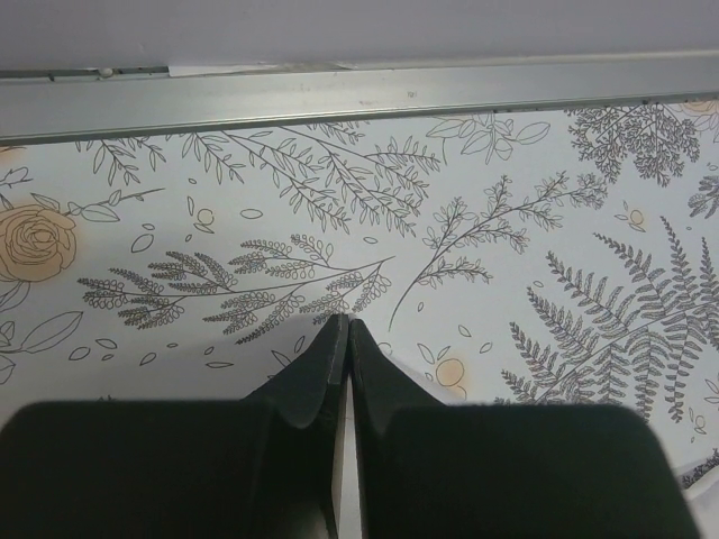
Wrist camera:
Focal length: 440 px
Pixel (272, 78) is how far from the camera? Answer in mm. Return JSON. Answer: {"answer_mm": 187}
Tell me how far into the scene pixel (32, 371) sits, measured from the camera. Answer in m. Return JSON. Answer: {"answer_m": 0.142}
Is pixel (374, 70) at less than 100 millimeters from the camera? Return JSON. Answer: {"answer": false}
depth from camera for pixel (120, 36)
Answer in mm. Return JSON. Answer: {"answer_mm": 163}
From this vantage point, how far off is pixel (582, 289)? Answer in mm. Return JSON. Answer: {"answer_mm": 201}
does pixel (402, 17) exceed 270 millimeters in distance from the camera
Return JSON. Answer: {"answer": false}
